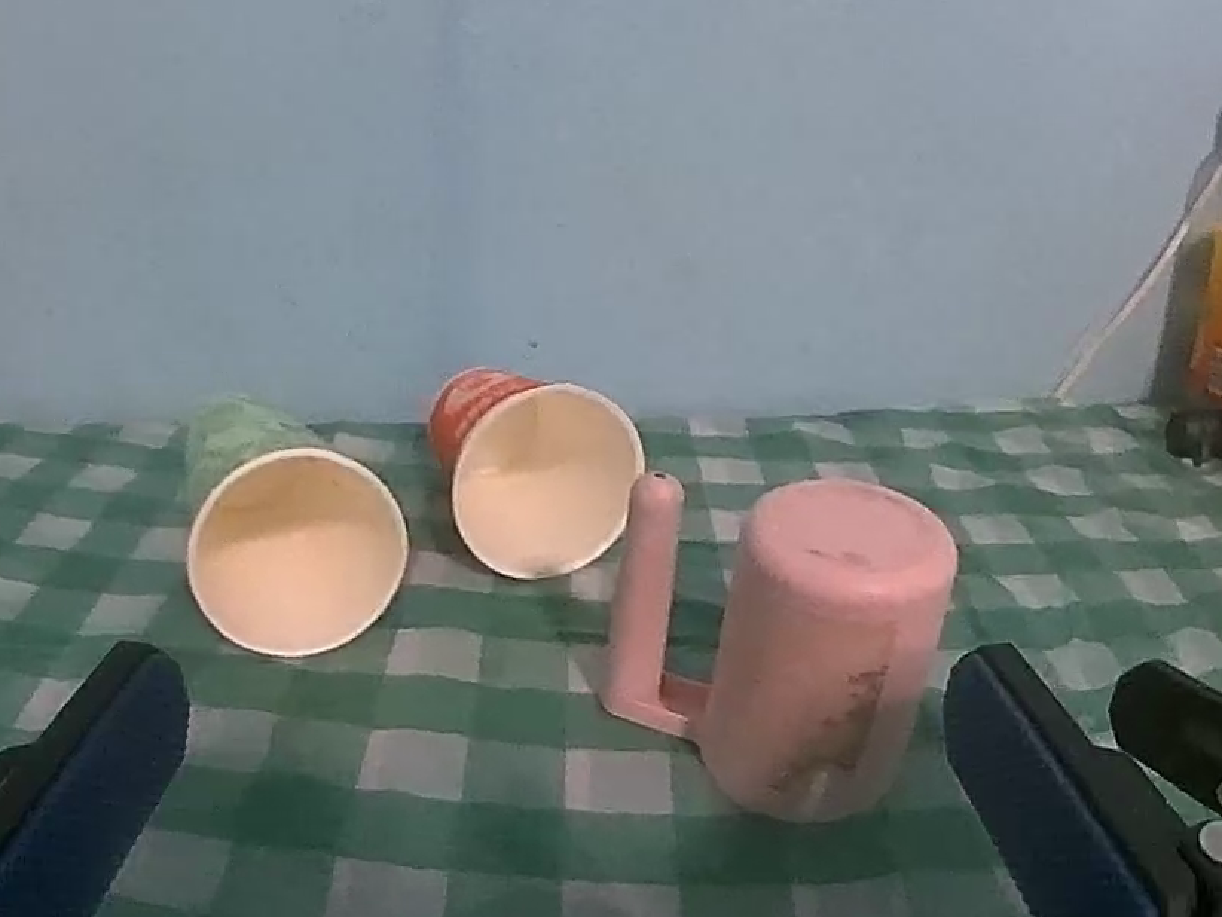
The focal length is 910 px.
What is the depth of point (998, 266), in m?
0.56
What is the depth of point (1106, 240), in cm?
55.7
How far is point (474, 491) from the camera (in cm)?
40.3
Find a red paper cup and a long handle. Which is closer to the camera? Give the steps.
Red paper cup: at (546, 461), depth ≈ 42.9 cm
Long handle: at (653, 522), depth ≈ 29.0 cm
Compare the depths: 29.0 < 42.9
Closer: long handle
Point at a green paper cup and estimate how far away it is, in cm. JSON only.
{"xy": [298, 543], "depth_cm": 38.1}
